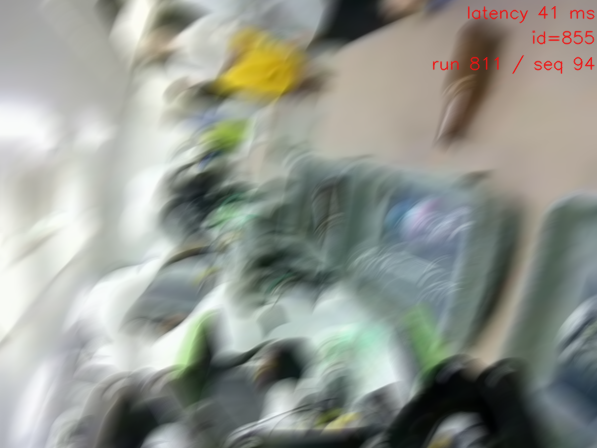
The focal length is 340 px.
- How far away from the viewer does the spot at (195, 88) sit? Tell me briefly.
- 3858 mm, roughly.
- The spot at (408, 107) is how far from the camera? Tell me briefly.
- Somewhere near 590 mm.
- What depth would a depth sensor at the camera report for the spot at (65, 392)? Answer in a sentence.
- I'd estimate 2632 mm.
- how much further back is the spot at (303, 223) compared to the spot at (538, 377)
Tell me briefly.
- Roughly 661 mm.
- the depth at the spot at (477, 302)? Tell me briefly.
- About 337 mm.
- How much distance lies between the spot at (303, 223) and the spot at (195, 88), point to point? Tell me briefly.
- Roughly 3652 mm.
